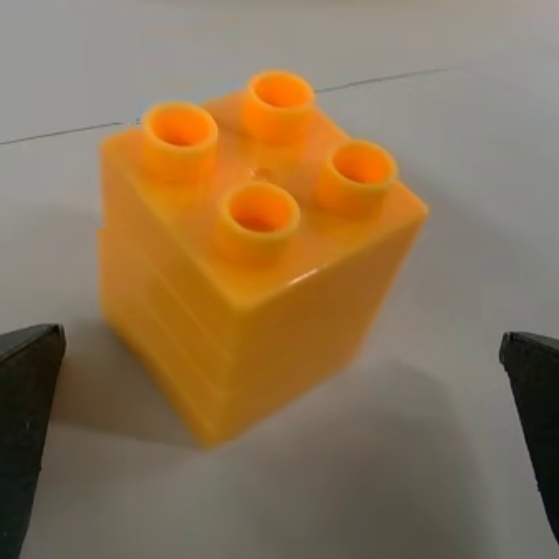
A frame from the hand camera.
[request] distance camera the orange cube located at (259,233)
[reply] Approximately 3.0 in
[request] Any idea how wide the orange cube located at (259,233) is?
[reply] Approximately 1.9 in
